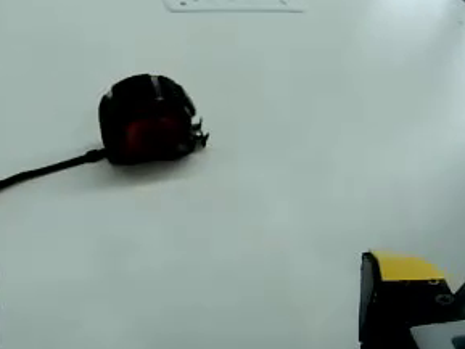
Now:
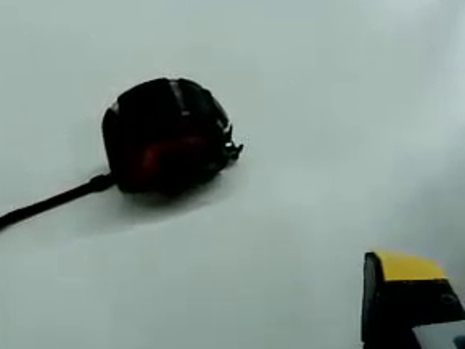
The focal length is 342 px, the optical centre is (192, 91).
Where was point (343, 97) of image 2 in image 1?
[307, 106]
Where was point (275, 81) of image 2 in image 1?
[247, 89]
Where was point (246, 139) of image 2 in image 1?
[216, 132]
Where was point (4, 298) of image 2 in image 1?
[4, 241]
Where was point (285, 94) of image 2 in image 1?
[255, 100]
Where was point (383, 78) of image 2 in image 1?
[349, 92]
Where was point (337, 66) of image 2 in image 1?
[305, 81]
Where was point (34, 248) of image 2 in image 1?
[34, 203]
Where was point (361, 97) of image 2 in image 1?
[324, 107]
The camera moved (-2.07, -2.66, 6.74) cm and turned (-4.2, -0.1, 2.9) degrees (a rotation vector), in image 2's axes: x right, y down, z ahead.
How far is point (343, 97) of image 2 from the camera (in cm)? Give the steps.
Same point in image 1: (307, 106)
Lens distortion: too large to triangulate
Estimated depth: about 36.9 cm
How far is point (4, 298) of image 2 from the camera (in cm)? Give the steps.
Same point in image 1: (4, 241)
Lens distortion: too large to triangulate
Estimated depth: about 17.9 cm
